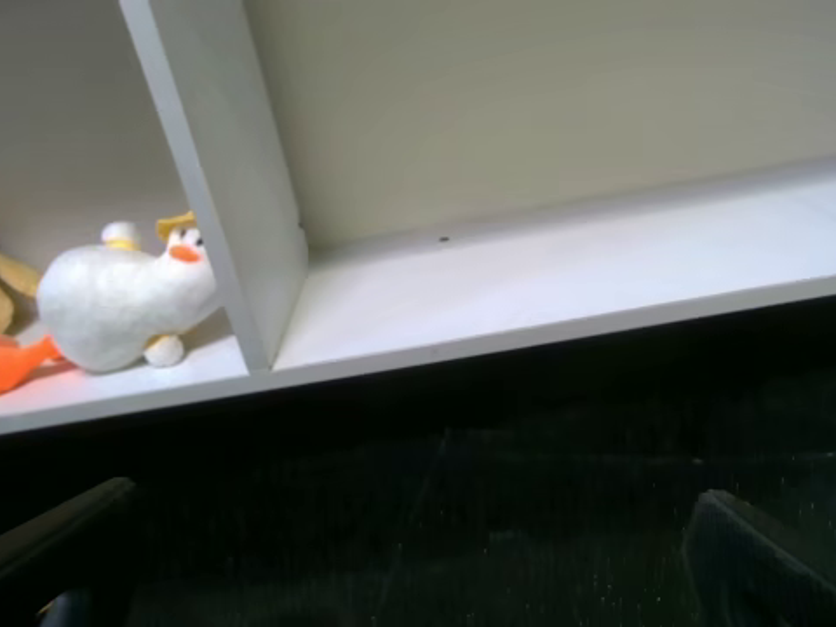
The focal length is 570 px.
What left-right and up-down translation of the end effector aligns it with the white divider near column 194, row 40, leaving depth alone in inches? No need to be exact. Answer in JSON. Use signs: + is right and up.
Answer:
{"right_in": -5, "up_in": 2}
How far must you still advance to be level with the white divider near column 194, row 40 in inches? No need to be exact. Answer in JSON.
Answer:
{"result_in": 9}
